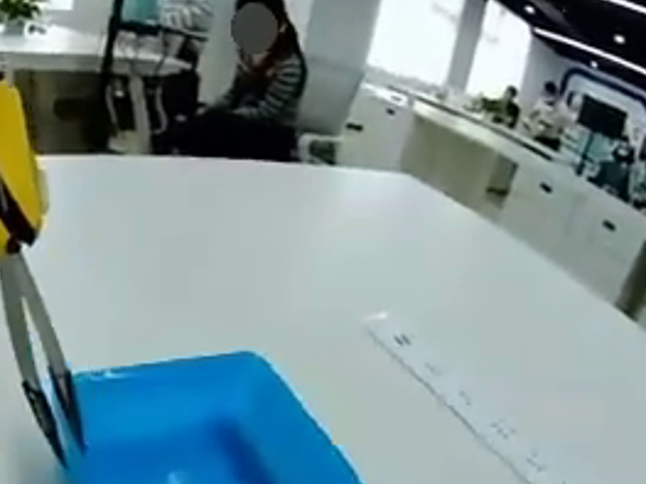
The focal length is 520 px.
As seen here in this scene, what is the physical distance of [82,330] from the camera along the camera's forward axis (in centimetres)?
33.3

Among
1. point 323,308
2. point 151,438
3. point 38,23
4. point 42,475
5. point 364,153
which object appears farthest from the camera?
point 364,153

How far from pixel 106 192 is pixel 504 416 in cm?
49.2

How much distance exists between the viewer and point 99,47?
212.6 centimetres

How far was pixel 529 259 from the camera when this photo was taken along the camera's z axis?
0.885 m

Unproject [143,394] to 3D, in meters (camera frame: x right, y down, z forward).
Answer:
(-0.091, 0.079, 0.249)

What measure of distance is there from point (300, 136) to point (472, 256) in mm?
1574

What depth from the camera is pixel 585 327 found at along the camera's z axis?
2.234 feet

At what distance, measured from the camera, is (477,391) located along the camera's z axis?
43.2cm

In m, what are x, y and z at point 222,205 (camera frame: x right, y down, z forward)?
(-0.125, -0.047, 0.643)

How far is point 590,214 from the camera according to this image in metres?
2.242

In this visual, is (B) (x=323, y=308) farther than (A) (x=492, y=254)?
No

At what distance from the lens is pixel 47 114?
8.408 ft

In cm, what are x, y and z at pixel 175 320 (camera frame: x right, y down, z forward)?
(-11.3, 6.0, 38.4)

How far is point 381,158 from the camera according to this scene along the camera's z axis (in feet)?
10.661

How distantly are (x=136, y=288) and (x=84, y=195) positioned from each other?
21.0cm

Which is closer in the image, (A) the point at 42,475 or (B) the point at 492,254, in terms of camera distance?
(A) the point at 42,475

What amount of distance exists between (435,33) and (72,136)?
438.2 cm

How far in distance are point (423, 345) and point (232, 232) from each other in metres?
0.243

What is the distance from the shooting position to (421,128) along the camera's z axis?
3.106 meters

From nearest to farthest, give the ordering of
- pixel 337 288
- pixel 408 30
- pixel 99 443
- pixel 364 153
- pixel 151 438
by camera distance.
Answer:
pixel 99 443
pixel 151 438
pixel 337 288
pixel 364 153
pixel 408 30

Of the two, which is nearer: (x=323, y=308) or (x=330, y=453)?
(x=330, y=453)

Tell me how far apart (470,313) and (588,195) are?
2.047 meters
